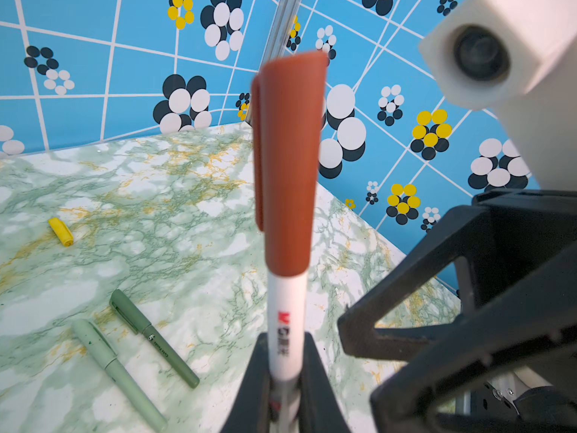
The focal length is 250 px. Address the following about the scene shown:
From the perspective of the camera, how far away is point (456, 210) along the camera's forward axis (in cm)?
12.0

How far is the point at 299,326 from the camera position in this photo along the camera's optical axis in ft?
0.21

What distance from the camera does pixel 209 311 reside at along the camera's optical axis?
1.102 feet

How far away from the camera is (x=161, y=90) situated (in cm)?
51.6

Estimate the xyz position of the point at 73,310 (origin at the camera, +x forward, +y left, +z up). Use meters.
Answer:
(0.277, 0.236, -0.095)

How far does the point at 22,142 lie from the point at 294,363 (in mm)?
555

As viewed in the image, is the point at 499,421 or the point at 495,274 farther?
the point at 495,274

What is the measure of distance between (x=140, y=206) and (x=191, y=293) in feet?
0.55

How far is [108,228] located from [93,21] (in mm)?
299

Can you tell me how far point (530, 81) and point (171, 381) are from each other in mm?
343

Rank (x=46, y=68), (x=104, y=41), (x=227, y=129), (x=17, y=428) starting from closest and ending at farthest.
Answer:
(x=17, y=428)
(x=46, y=68)
(x=104, y=41)
(x=227, y=129)

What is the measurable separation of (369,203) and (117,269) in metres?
0.57

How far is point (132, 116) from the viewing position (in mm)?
501

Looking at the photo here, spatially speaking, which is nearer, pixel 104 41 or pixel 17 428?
pixel 17 428

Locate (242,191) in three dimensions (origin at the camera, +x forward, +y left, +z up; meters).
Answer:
(0.524, 0.097, 0.051)

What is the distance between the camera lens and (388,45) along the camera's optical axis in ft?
1.77

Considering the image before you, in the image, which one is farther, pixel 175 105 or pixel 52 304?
pixel 175 105

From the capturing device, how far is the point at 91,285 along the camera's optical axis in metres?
0.30

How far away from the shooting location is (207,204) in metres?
0.46

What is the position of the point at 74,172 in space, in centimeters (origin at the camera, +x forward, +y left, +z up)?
(39.0, 34.1, 6.7)

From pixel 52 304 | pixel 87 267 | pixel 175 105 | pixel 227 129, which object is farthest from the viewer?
pixel 227 129

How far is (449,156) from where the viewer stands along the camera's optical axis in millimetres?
546

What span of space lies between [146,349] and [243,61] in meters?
0.63
